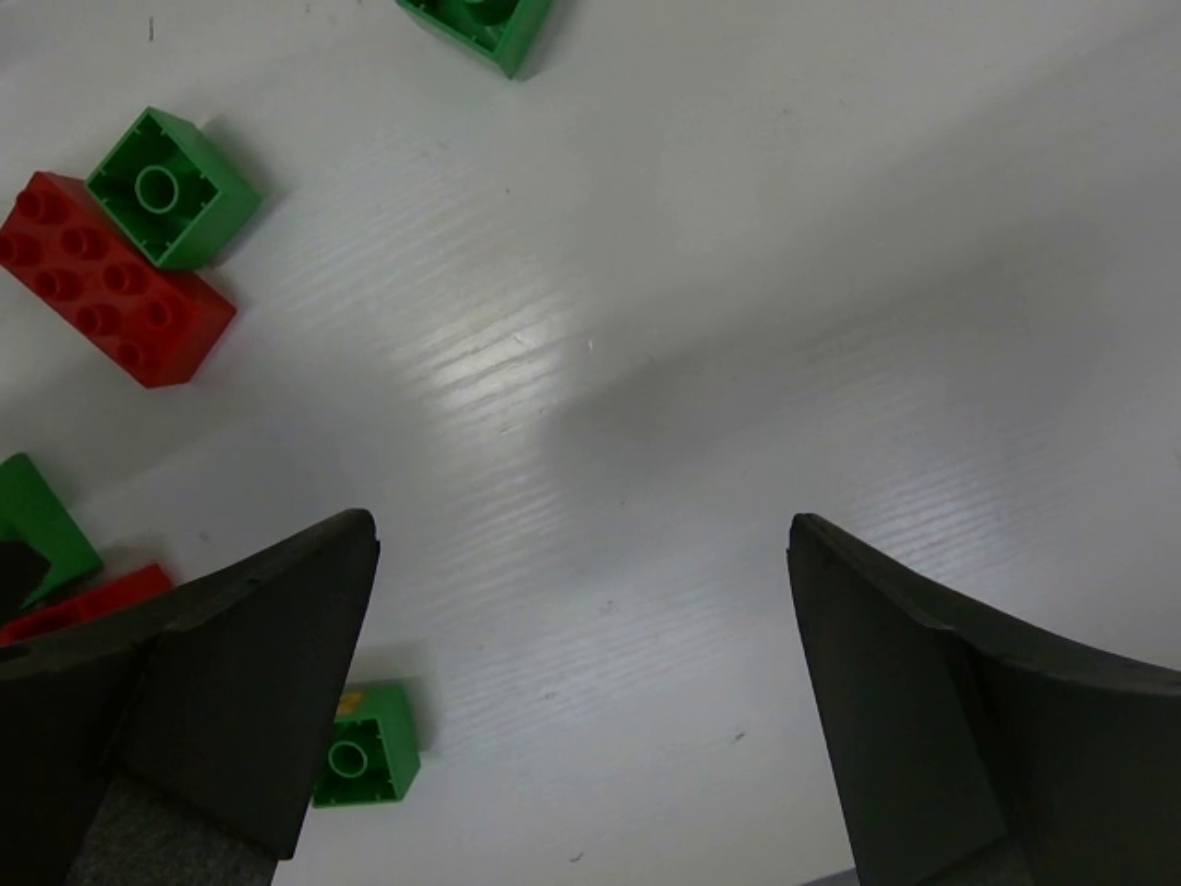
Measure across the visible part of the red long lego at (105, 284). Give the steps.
True size ≈ 3.0 cm
Edges: (72, 325), (134, 249)
Size in the image = √((134 - 72)² + (325 - 249)²) = 98 px
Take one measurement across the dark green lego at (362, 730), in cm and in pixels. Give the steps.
True size ≈ 3.8 cm
Edges: (359, 685), (367, 804)
Size in the image = √((367 - 359)² + (804 - 685)²) = 119 px
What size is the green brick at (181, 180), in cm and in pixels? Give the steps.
True size ≈ 3.6 cm
Edges: (127, 236), (214, 148)
Size in the image = √((214 - 127)² + (236 - 148)²) = 124 px
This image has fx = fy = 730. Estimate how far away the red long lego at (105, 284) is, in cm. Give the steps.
Depth = focal length × true size / size in the image = 730 × 3.0 / 98 = 22.3 cm
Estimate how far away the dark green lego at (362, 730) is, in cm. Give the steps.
Depth = focal length × true size / size in the image = 730 × 3.8 / 119 = 23.3 cm
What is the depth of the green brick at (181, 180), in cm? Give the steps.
Depth = focal length × true size / size in the image = 730 × 3.6 / 124 = 21.2 cm
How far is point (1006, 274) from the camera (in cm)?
20.5
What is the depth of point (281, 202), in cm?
22.3
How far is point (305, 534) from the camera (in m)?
0.127
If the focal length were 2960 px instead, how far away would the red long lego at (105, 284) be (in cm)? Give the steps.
Depth = focal length × true size / size in the image = 2960 × 3.0 / 98 = 90.6 cm
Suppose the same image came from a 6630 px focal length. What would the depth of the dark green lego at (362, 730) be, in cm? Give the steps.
Depth = focal length × true size / size in the image = 6630 × 3.8 / 119 = 211.7 cm
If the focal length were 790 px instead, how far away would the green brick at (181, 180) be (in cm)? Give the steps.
Depth = focal length × true size / size in the image = 790 × 3.6 / 124 = 22.9 cm
